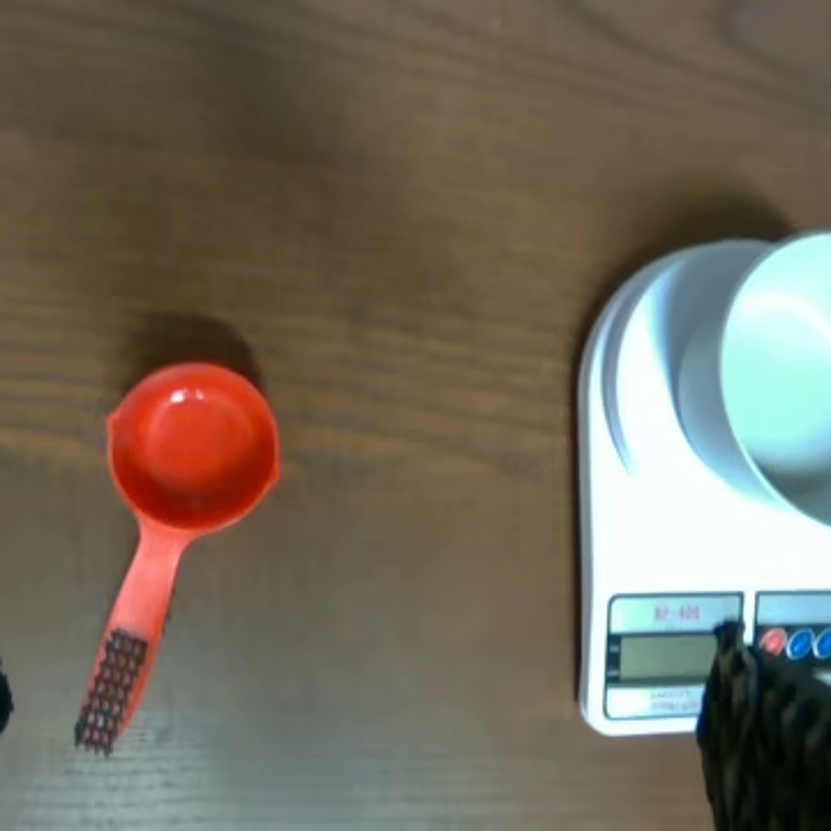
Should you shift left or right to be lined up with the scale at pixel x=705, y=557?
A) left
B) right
B

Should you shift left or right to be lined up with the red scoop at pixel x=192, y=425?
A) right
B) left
B

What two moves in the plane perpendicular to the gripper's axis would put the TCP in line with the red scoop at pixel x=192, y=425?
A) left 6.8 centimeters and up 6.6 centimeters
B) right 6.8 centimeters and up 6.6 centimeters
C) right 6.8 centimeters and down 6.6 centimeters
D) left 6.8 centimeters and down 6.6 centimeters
D

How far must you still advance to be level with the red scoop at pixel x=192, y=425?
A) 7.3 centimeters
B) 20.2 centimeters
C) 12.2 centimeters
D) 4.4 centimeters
B

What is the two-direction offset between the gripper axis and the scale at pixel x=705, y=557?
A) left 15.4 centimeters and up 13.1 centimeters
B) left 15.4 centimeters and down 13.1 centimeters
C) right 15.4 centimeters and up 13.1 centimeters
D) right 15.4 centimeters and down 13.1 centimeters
D

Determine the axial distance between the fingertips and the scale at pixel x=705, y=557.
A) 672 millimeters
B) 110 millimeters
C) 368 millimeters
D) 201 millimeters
D

